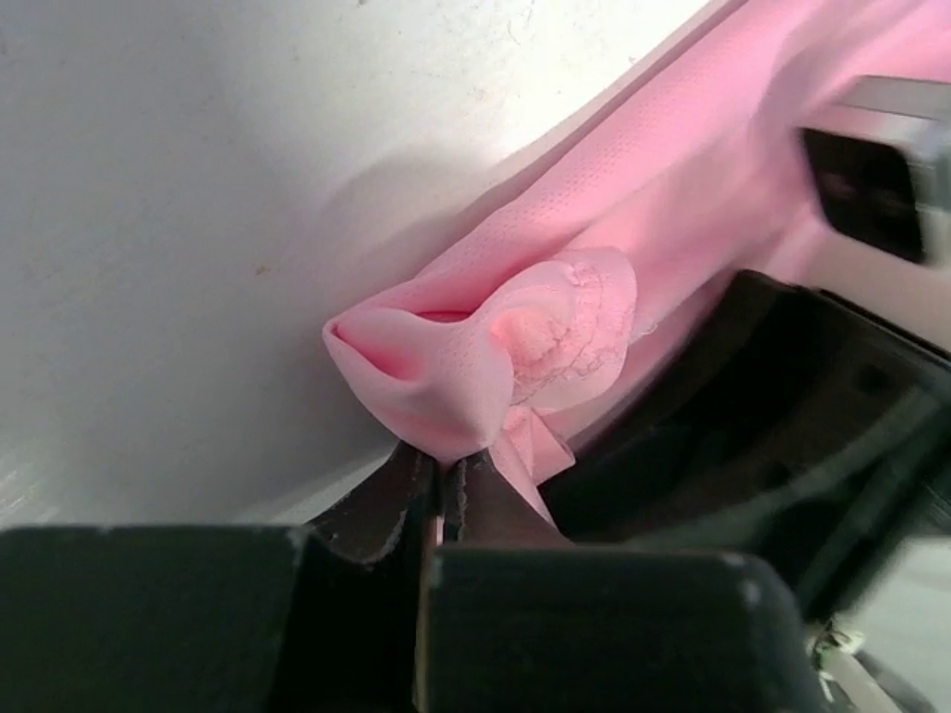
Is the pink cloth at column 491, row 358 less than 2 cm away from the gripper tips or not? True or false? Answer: false
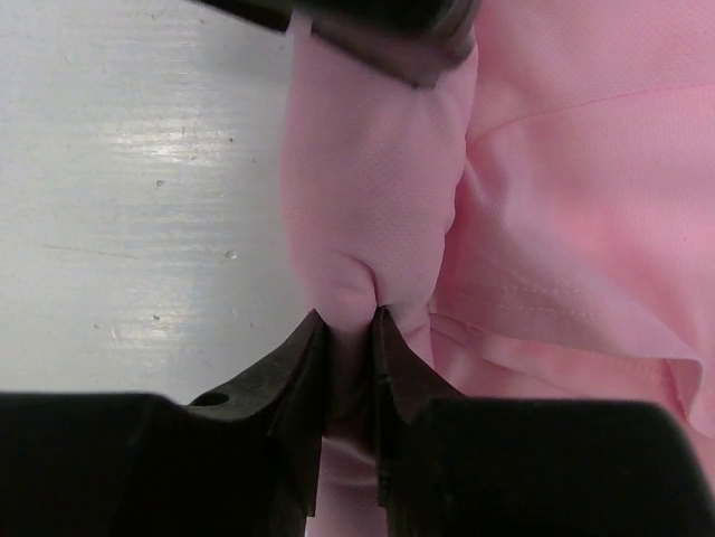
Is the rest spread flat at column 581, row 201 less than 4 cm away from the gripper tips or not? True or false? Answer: false
